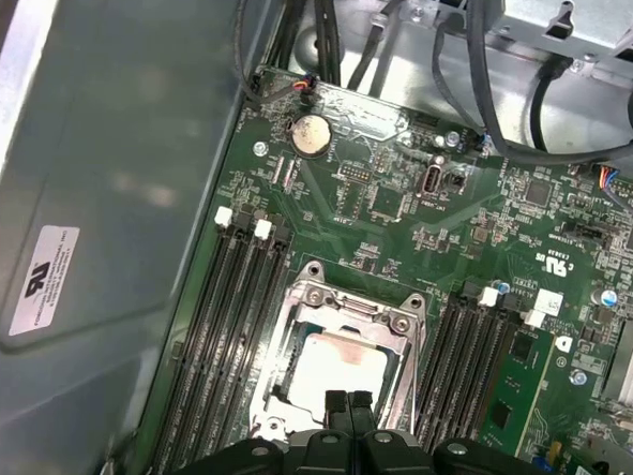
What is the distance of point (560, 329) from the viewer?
217 mm

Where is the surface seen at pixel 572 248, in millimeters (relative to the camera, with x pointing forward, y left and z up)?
(218, -134, -6)

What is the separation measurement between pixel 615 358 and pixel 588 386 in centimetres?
2.0

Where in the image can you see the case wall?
(124, 145)

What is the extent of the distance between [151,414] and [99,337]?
87 millimetres

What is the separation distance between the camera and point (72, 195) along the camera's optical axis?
11.6cm

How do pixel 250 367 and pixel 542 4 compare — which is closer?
pixel 542 4

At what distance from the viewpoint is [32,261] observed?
10.8 centimetres

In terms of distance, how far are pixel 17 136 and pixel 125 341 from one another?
12.1 cm

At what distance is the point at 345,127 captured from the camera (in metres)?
0.225

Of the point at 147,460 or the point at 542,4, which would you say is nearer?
the point at 542,4

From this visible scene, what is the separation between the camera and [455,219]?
0.221 m

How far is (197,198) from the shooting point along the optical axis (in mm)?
213

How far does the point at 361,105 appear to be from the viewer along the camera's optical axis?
0.225 metres

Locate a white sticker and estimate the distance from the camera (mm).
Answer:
(43, 281), 115 mm

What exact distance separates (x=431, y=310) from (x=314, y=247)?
0.069 meters

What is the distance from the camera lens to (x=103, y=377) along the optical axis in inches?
6.76

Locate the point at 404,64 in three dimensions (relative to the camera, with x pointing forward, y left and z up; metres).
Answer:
(0.239, -0.049, 0.097)
